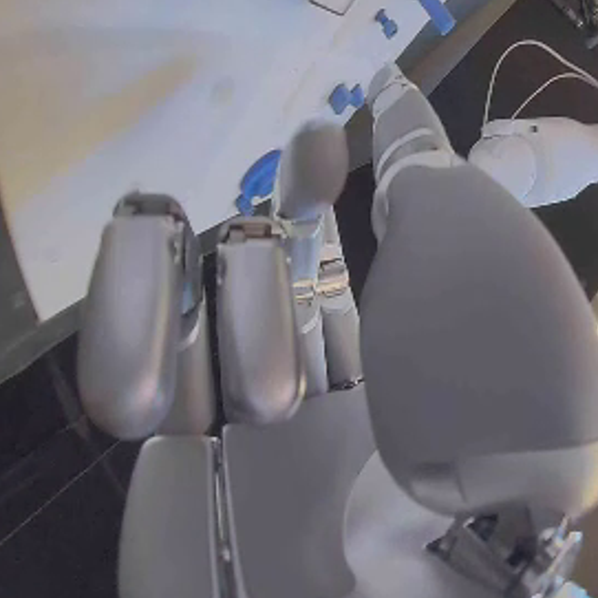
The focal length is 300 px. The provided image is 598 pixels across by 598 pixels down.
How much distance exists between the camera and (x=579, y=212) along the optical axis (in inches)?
25.22

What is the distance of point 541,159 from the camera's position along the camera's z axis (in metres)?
0.304

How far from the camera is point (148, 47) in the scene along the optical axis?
11.8 centimetres

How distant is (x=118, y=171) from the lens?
179 millimetres

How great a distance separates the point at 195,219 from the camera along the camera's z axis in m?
0.325

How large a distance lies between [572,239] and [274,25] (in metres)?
1.029

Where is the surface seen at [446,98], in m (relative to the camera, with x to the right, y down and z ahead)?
(0.350, -0.385, 0.582)

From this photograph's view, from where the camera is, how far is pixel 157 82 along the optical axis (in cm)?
14.1

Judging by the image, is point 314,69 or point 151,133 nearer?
point 151,133

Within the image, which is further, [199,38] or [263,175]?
[263,175]

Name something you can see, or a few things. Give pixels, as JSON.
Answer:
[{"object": "white task board", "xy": [100, 56]}]

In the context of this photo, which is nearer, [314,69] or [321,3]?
[321,3]

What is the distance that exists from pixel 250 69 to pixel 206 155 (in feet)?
0.259

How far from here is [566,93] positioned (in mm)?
425

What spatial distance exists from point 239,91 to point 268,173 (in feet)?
0.412

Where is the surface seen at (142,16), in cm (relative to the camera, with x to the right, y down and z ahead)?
(-7.8, -9.2, 10.1)

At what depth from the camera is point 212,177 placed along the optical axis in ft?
0.916

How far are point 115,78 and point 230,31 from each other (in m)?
0.067
